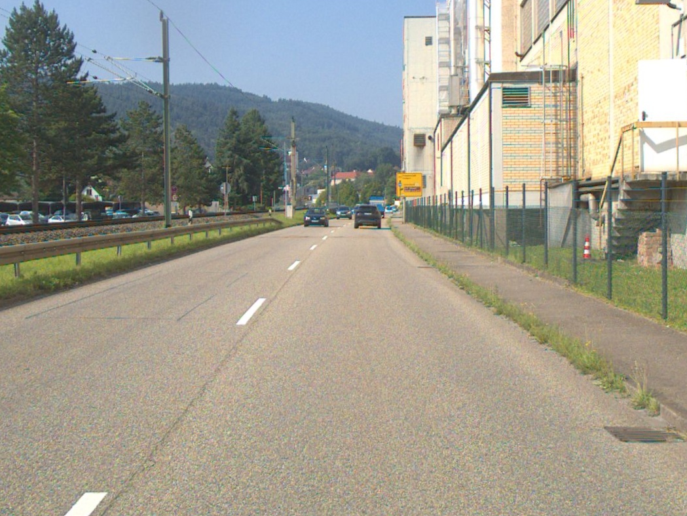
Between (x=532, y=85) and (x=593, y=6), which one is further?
(x=532, y=85)

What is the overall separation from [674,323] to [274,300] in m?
6.98

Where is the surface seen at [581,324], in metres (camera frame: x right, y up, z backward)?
(3.08, -0.82, -13.72)

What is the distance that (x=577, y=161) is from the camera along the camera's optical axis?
32.1m

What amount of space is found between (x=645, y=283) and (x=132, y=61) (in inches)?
1393

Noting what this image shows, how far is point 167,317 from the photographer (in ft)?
49.0

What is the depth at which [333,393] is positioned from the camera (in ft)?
29.4

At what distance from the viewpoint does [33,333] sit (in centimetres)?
1307

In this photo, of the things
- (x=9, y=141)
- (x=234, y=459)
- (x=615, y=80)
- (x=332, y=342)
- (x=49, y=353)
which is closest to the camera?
(x=234, y=459)

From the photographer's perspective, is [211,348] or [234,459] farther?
[211,348]

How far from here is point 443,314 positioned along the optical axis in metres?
15.8

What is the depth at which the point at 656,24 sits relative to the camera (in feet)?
72.1

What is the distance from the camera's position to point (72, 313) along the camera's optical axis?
15.5m

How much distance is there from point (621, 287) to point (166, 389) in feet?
35.0

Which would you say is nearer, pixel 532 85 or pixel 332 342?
pixel 332 342

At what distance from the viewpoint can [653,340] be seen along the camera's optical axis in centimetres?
1191

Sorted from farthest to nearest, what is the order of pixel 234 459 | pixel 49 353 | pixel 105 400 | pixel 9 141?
1. pixel 9 141
2. pixel 49 353
3. pixel 105 400
4. pixel 234 459

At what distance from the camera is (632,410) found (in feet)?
27.6

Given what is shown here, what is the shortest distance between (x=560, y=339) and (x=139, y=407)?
538 cm

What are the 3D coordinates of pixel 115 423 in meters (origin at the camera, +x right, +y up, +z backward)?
(-1.63, -1.12, -7.62)

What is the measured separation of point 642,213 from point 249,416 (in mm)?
15226

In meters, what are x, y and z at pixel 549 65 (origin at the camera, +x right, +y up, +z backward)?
(7.41, 6.57, -37.66)

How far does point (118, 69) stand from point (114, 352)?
40.7m
